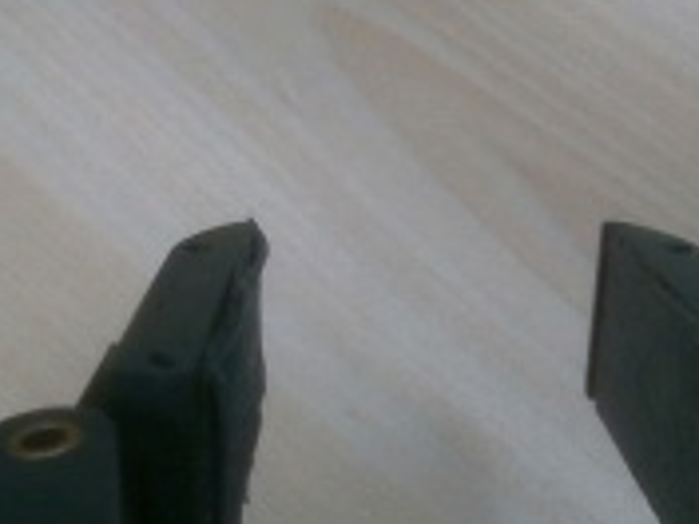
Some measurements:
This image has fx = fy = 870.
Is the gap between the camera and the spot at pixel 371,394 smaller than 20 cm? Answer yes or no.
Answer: Yes
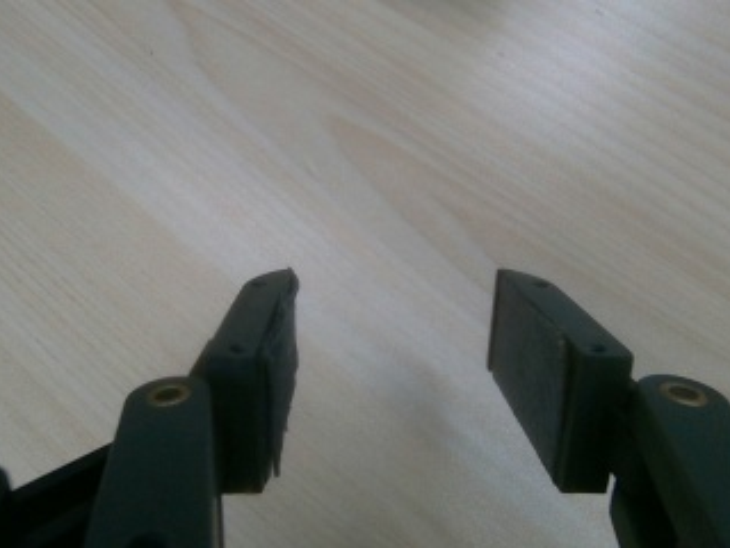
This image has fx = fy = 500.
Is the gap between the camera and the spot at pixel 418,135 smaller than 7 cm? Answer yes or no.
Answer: No
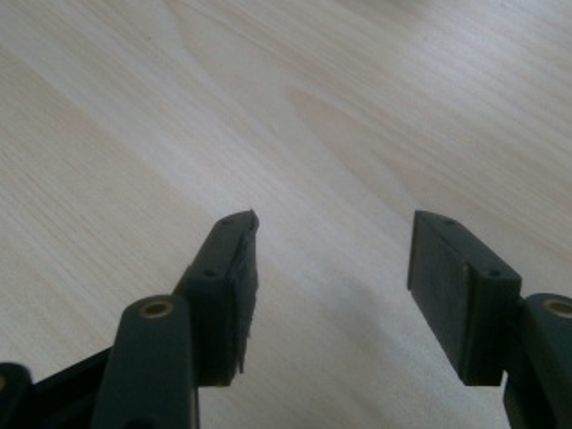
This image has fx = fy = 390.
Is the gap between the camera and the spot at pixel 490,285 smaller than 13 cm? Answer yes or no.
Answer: Yes
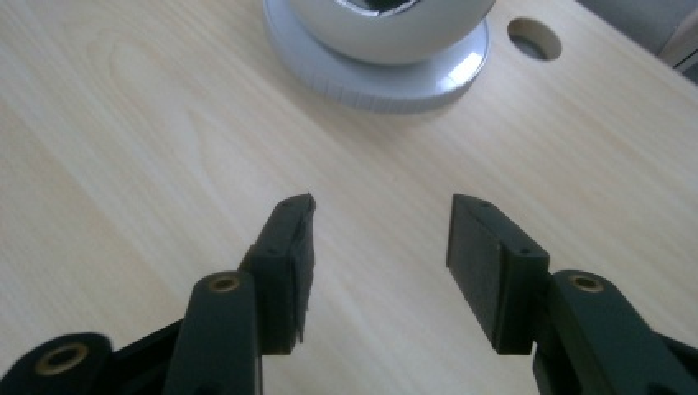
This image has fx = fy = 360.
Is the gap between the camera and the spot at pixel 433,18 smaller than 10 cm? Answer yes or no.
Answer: No
